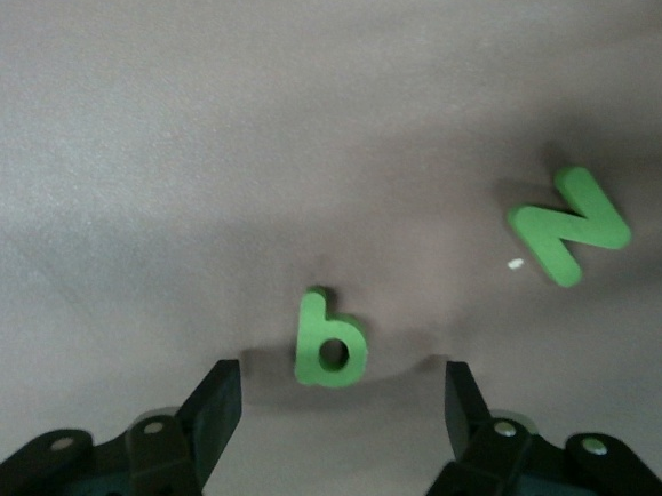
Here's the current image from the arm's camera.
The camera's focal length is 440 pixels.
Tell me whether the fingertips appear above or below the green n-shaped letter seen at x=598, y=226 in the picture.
Below
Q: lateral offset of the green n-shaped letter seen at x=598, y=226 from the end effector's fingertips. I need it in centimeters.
Right: 8.6 cm
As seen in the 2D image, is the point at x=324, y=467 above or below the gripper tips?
Below
